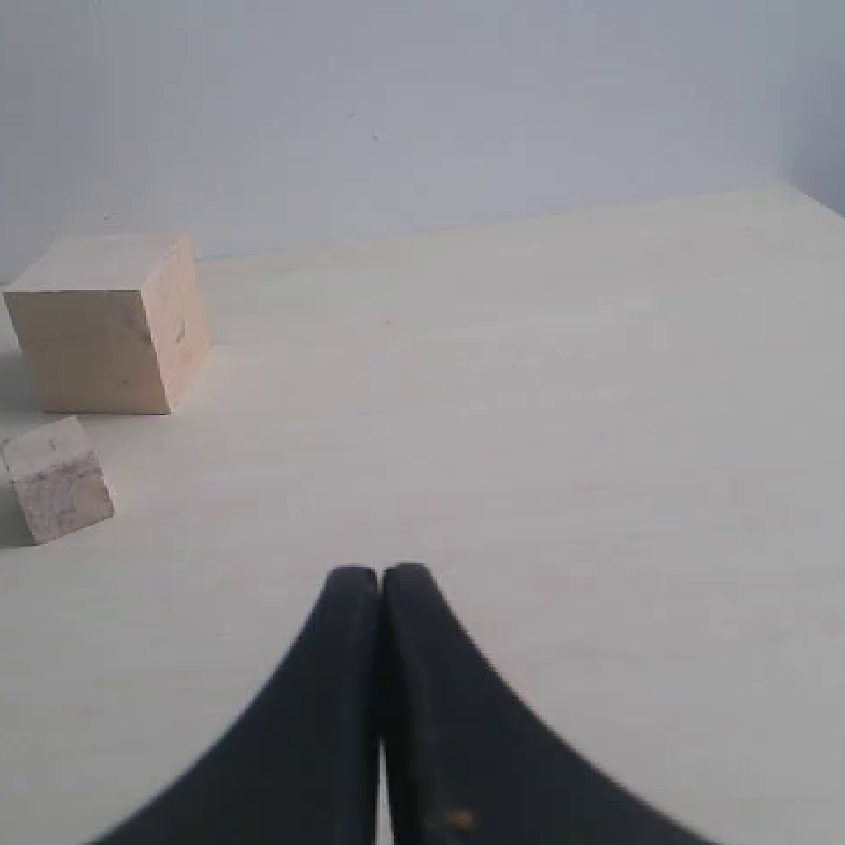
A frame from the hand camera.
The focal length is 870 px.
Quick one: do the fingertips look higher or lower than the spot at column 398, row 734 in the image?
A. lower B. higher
B.
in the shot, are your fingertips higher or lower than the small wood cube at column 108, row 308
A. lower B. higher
A.
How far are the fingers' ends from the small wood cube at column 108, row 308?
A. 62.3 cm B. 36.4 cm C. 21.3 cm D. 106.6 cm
B.
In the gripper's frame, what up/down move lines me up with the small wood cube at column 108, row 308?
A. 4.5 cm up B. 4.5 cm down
B.
